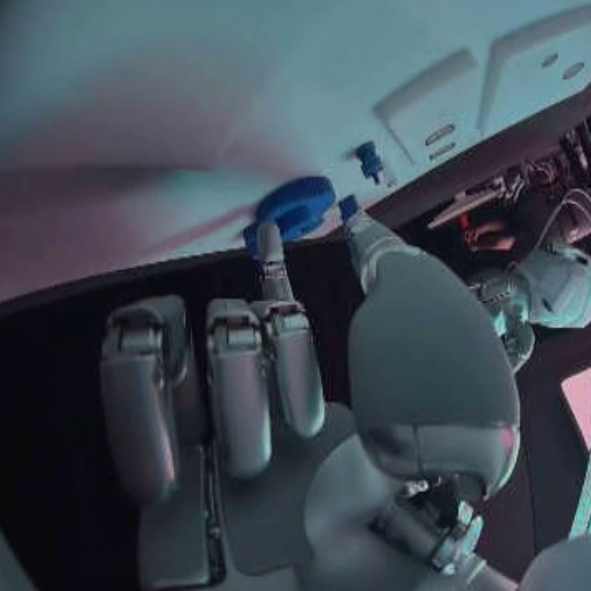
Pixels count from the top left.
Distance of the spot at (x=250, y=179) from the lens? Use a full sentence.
The range from the camera to the spot at (x=250, y=179) is 11.5 centimeters.
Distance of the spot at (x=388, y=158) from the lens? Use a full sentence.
The range from the camera to the spot at (x=388, y=158) is 14.7 centimeters.
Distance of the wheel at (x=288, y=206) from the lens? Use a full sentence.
The range from the camera to the wheel at (x=288, y=206) is 13.8 centimeters.
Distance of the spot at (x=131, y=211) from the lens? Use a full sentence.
The range from the camera to the spot at (x=131, y=211) is 8.9 centimeters.
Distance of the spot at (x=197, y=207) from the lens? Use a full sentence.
The range from the camera to the spot at (x=197, y=207) is 11.8 centimeters.
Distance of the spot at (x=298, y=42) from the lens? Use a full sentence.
The range from the camera to the spot at (x=298, y=42) is 4.7 centimeters.
